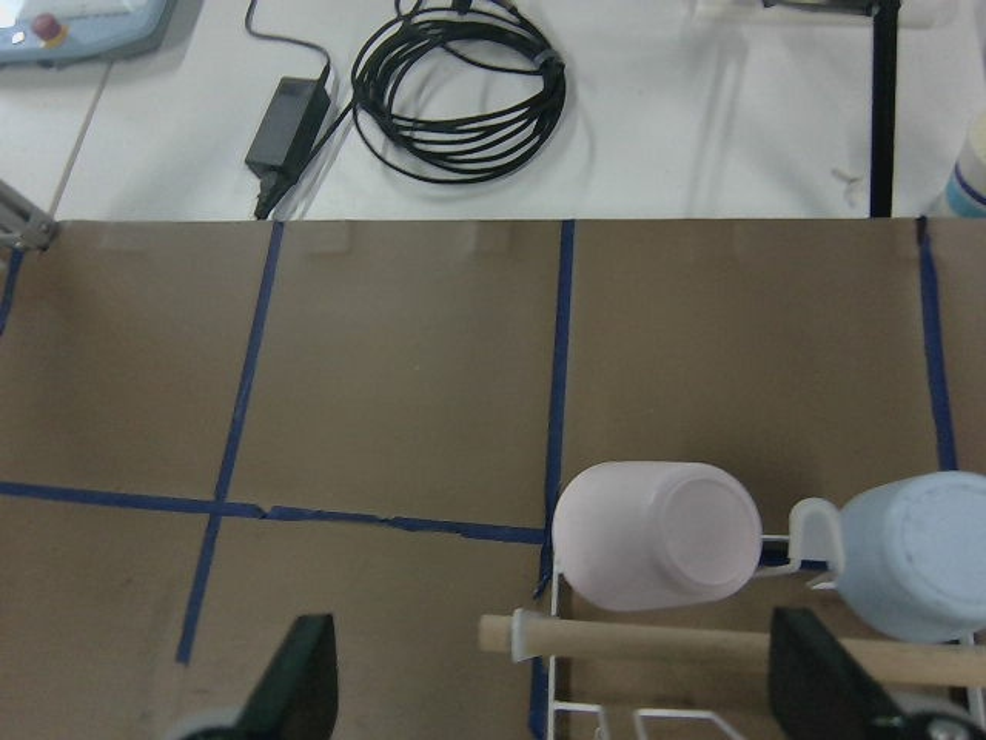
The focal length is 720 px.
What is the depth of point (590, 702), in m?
0.417
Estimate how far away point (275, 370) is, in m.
0.540
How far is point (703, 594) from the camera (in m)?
0.305
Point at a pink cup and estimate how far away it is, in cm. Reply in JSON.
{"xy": [663, 532], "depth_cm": 29.8}
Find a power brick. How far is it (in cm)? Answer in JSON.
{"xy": [285, 147], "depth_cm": 67.6}
